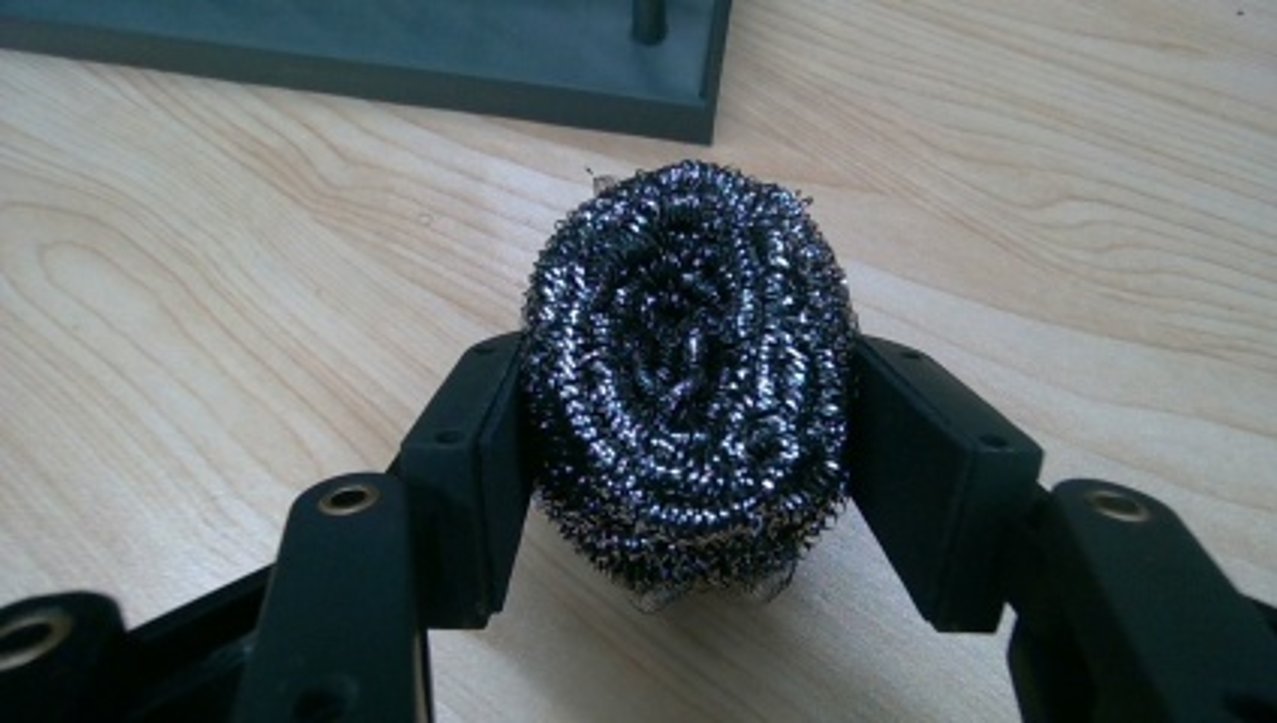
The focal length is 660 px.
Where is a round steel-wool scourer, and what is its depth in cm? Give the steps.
Location: (688, 320)
Opposite edges: (688, 164), (688, 588)
Size in the image = 588 − 164 = 424 px
Physical size ≈ 5.6 cm
Distance = focal length × physical size / size in the image = 660 × 5.6 / 424 = 8.7 cm
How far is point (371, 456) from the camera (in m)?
0.137
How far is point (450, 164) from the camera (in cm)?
17.1
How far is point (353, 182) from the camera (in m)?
0.169
